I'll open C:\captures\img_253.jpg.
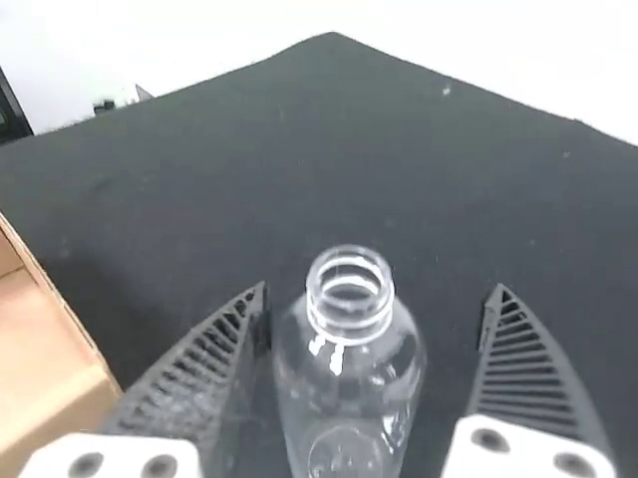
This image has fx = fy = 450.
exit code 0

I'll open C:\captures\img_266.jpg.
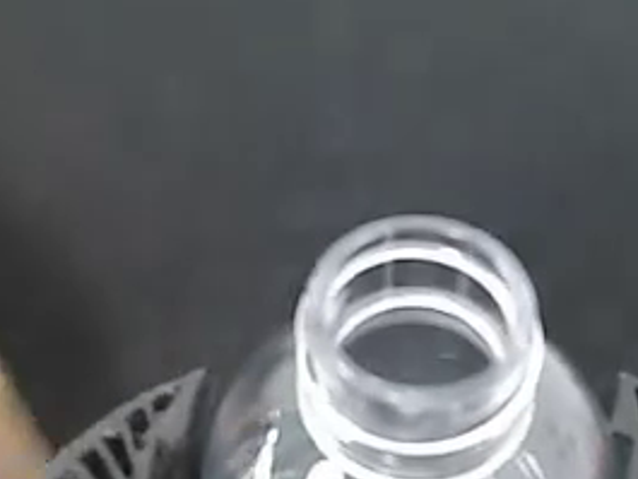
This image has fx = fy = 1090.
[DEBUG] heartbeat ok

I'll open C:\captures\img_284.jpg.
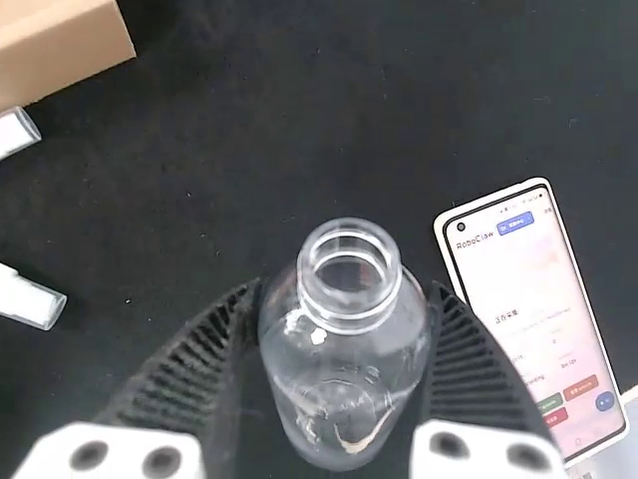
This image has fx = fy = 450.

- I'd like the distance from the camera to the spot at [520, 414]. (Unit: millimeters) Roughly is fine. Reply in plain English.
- In camera coordinates, the spot at [520, 414] has a depth of 84 mm.
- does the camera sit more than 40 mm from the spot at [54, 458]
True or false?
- true
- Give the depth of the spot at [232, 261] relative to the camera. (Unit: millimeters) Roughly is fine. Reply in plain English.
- The distance between the lens and the spot at [232, 261] is 229 mm.
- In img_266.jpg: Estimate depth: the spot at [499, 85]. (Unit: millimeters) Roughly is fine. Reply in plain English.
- The depth at the spot at [499, 85] is 298 mm.
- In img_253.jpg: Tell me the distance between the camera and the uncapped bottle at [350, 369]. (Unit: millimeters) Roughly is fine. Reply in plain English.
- The distance between the camera and the uncapped bottle at [350, 369] comes out to 111 mm.
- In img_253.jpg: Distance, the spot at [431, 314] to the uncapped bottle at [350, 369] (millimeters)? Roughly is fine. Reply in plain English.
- Measured point to point, the spot at [431, 314] and the uncapped bottle at [350, 369] are 124 mm apart.
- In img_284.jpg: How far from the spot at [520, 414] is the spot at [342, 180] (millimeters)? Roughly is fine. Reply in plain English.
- The spot at [342, 180] and the spot at [520, 414] are 171 mm apart.
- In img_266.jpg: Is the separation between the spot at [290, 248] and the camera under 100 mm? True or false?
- false
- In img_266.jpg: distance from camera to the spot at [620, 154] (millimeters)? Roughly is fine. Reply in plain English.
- In camera coordinates, the spot at [620, 154] has a depth of 288 mm.
